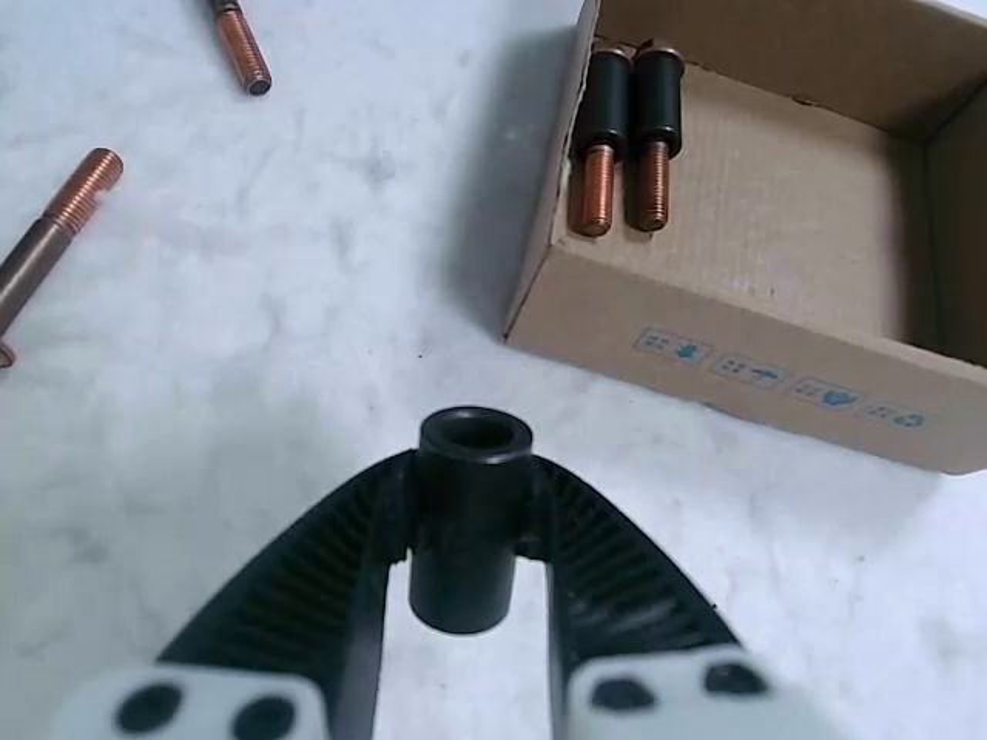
Question: How far does the cardboard box at pixel (725, 363) sit from the upright black sleeve at pixel (471, 532)?
A. 100 mm
B. 52 mm
Answer: A

Question: Need to know the nearer one: the cardboard box or the upright black sleeve.
A. the cardboard box
B. the upright black sleeve
Answer: B

Question: From end to end, how long is the upright black sleeve?
A. 42 mm
B. 85 mm
Answer: A

Question: Looking at the upright black sleeve, how wide is it?
Answer: 20 mm

